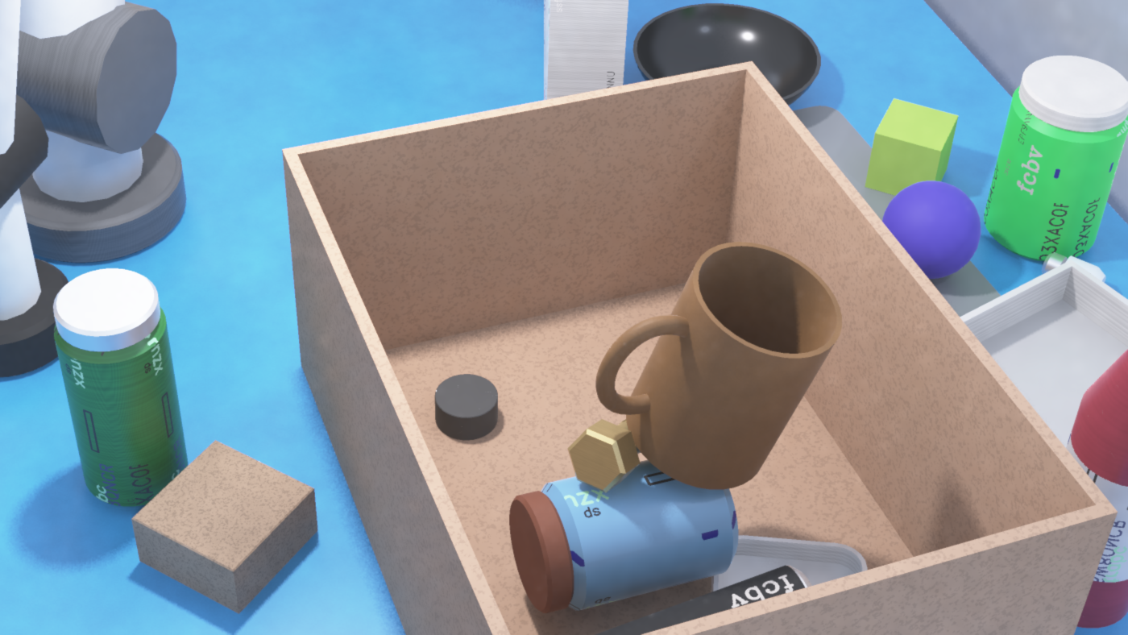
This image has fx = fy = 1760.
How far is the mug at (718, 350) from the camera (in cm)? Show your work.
Real size ≈ 13.0 cm
Endpoints: (652, 462), (779, 250)
Size in the image = √((779 − 652)² + (462 − 250)²) = 247 px
Distance from the camera = focal length × real size ÷ size in the image = 1760 × 13.0 ÷ 247 = 92.6 cm
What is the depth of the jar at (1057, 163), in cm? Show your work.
Real size ≈ 14.2 cm
Endpoints: (1033, 259), (1084, 57)
Size in the image = √((1084 − 1033)² + (259 − 57)²) = 208 px
Distance from the camera = focal length × real size ÷ size in the image = 1760 × 14.2 ÷ 208 = 120.2 cm
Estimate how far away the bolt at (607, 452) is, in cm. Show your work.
Real size ≈ 3.8 cm
Endpoints: (575, 475), (632, 435)
Size in the image = √((632 − 575)² + (475 − 435)²) = 70 px
Distance from the camera = focal length × real size ÷ size in the image = 1760 × 3.8 ÷ 70 = 95.5 cm
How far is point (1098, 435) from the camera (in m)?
0.911
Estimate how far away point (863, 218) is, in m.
0.991
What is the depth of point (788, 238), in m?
1.092
